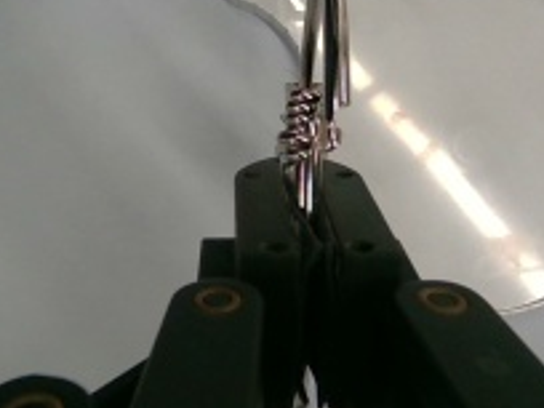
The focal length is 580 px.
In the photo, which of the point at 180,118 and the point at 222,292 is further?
the point at 180,118

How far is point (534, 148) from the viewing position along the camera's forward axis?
29.4 centimetres

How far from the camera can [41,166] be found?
0.312m

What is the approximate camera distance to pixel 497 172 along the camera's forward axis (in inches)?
11.58

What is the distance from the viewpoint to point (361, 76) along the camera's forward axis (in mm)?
293

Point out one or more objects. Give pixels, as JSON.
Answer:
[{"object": "shiny metal ring", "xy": [321, 54]}]

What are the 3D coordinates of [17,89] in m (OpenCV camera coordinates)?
(-0.141, -0.063, 0.311)

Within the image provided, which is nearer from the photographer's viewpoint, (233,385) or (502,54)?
(233,385)

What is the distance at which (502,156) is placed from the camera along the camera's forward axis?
0.964 ft

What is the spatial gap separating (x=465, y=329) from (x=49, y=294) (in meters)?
0.288

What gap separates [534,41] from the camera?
0.292m

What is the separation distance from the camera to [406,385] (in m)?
0.073

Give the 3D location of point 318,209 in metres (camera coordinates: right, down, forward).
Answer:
(0.008, 0.001, 0.105)

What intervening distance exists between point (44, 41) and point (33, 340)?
0.165 m

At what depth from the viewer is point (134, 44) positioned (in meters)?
0.307

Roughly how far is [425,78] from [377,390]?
0.773 ft
